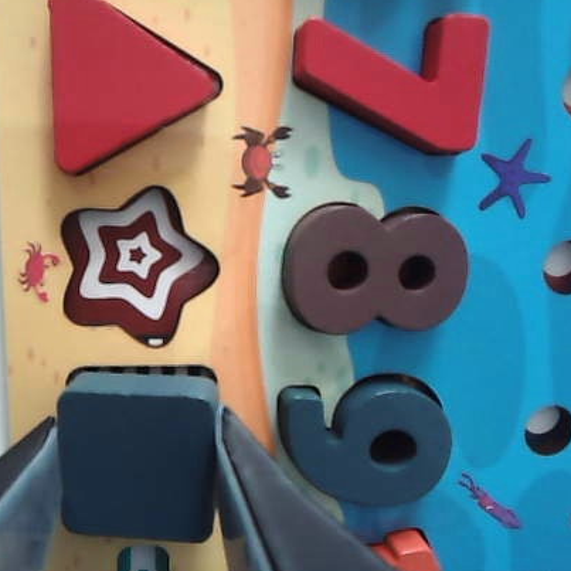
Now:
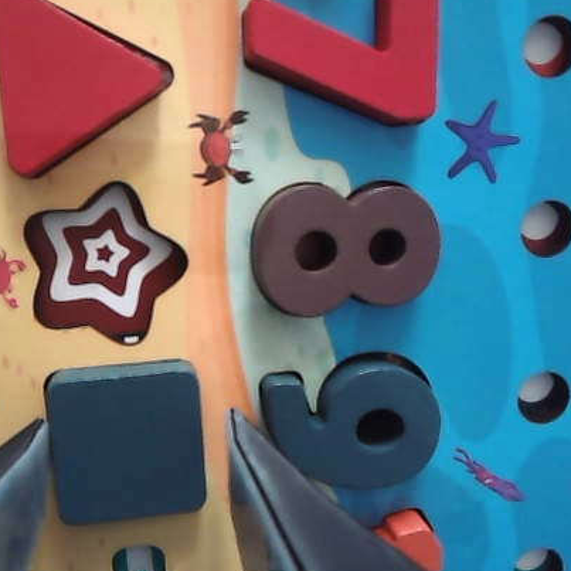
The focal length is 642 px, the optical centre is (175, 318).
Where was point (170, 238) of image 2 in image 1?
[204, 246]
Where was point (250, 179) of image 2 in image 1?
[287, 194]
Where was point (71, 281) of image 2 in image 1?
[102, 279]
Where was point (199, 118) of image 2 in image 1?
[243, 130]
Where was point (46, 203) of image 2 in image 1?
[85, 201]
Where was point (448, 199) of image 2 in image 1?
[477, 230]
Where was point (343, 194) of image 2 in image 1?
[377, 217]
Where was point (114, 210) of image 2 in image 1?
[150, 213]
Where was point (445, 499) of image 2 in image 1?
[447, 521]
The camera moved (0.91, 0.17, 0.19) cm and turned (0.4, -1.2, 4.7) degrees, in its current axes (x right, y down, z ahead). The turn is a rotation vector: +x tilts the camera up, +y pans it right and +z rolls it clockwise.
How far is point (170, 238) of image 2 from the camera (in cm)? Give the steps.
Same point in image 1: (204, 246)
Lens distortion: small
Corrected for the turn = (204, 246) rotated by (-0.4, 1.2, -4.7) degrees = (212, 248)
Parallax in x = 212 − 170 = 42 px
Pixels from centre = 212 − 175 = 37 px
Depth = (focal length × move right − pixels from centre × move ahead) / parallax = (642 × 0.91 − 37 × 0.19) / 42 = (584.22 − 7.03) / 42 = 577.19 / 42 = 13.7 cm
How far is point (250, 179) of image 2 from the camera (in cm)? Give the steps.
Same point in image 1: (287, 194)
Lens distortion: small
Corrected for the turn = (287, 194) rotated by (-0.4, 1.2, -4.7) degrees = (290, 189)
Parallax in x = 290 − 250 = 40 px
Pixels from centre = 290 − 175 = 115 px
Depth = (focal length × move right − pixels from centre × move ahead) / parallax = (642 × 0.91 − 115 × 0.19) / 40 = (584.22 − 21.85) / 40 = 562.37 / 40 = 14.1 cm
